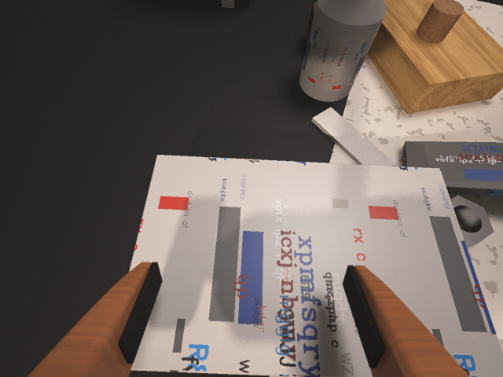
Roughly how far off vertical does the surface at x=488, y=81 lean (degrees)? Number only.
0
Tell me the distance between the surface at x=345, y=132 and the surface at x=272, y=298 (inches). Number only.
6.5
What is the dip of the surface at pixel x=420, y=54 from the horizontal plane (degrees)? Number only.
0
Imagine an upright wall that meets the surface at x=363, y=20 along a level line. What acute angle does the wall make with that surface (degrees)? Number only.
32
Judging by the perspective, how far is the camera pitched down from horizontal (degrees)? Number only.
63
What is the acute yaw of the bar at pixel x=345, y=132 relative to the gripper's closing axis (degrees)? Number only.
52
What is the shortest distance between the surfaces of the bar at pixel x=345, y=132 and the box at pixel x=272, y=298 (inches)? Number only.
0.6
